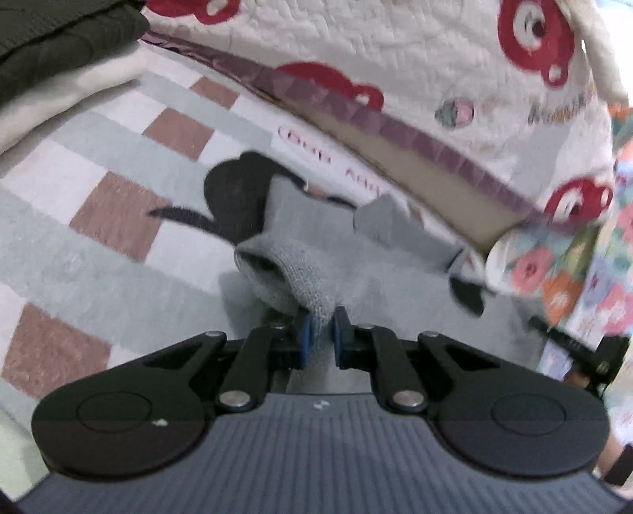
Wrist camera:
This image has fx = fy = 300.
Which is nearer to us in this shot, the spot at x=508, y=240 or the spot at x=173, y=283? Reply in plain English. Answer: Of the spot at x=508, y=240 and the spot at x=173, y=283, the lower depth value goes to the spot at x=173, y=283.
Which lies at the greater depth: the spot at x=224, y=449 or the spot at x=132, y=83? Reply in plain English. Answer: In terms of distance to the camera, between the spot at x=224, y=449 and the spot at x=132, y=83 the larger belongs to the spot at x=132, y=83.
So how far is the spot at x=546, y=361 from the spot at x=224, y=449? Reply in plain English. Answer: The 3D distance between the spot at x=546, y=361 and the spot at x=224, y=449 comes to 87.9 cm.
distance from the spot at x=132, y=83 to the spot at x=465, y=222? Reply in plain English. Answer: The direct distance between the spot at x=132, y=83 and the spot at x=465, y=222 works out to 73.5 cm.
From this vantage point, how far off is the spot at x=546, y=361? Reply in plain English. Answer: From the look of it, the spot at x=546, y=361 is 58.4 cm from the camera.
Guess how far the spot at x=507, y=210 is from the lens. Reply in plain English. Answer: The depth of the spot at x=507, y=210 is 63.6 cm.
